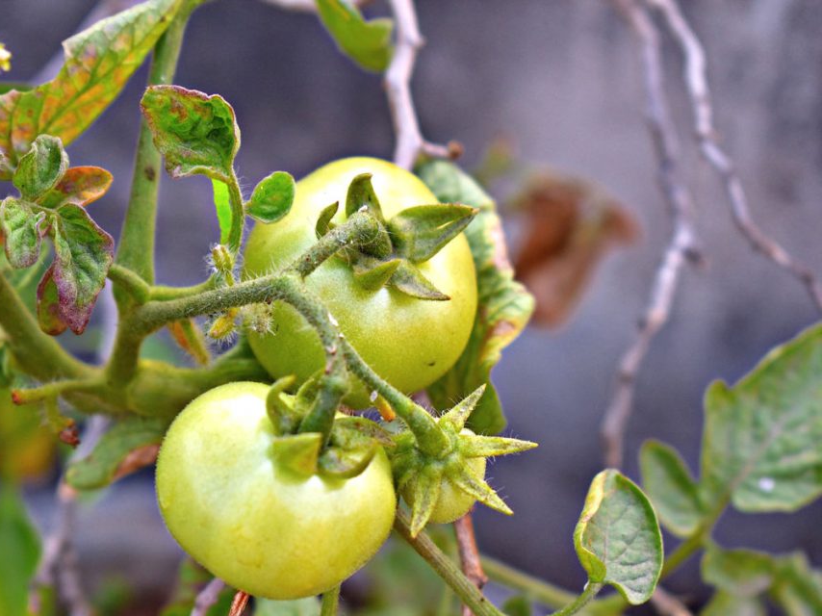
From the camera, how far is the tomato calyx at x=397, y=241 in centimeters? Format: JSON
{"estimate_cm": 29.1}
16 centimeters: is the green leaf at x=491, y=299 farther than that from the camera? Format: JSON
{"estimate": true}
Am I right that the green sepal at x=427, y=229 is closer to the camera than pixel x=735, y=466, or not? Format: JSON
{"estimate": true}
